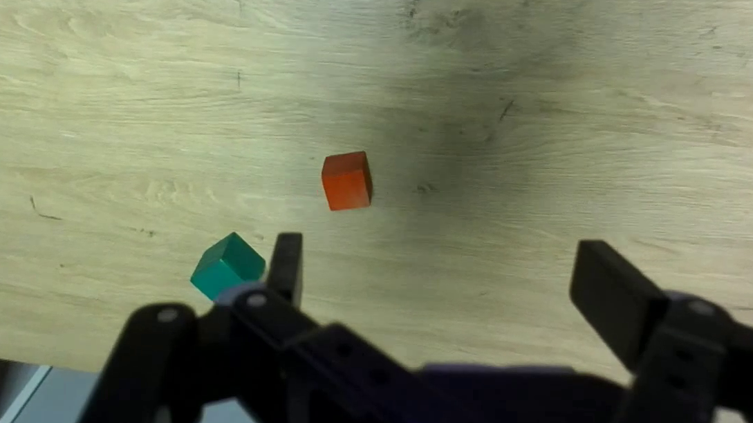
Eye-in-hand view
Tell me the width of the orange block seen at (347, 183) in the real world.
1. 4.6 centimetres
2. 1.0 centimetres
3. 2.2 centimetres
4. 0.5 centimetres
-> 1.
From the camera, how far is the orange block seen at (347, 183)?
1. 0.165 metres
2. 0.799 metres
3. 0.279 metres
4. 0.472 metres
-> 4.
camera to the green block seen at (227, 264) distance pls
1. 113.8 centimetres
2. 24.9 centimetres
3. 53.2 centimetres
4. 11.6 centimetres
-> 3.
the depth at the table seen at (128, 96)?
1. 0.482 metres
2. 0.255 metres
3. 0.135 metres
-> 1.
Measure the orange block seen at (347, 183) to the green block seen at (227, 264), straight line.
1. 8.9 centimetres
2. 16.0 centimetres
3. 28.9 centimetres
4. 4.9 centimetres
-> 2.
